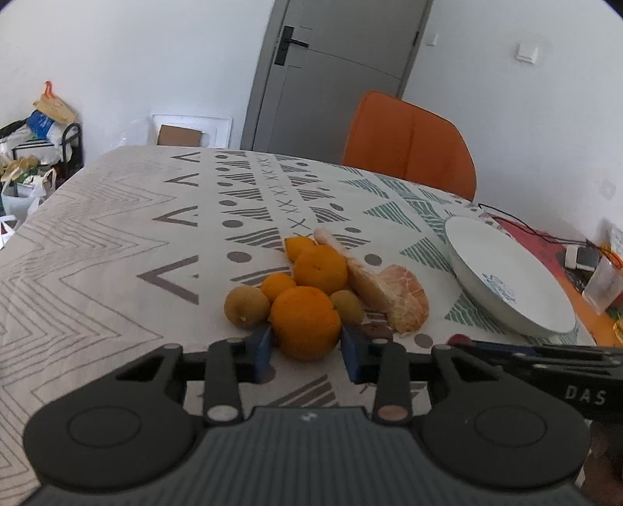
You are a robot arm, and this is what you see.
Need depth of the spot at pixel [366, 343] from the camera.
A: 0.07m B: 0.11m C: 0.05m
B
What distance is the spot at pixel [219, 332] from the camera at?
A: 0.16m B: 0.24m C: 0.11m D: 0.08m
A
Say the depth of the spot at pixel [391, 40].
A: 1.28m B: 0.29m C: 0.61m D: 0.14m
A
For the spot at pixel [396, 385] and the spot at pixel [340, 131], whose distance to the camera is larger?
A: the spot at pixel [396, 385] B: the spot at pixel [340, 131]
B
I'd like the distance from the camera to the spot at pixel [357, 26].
A: 0.61m B: 1.20m
B
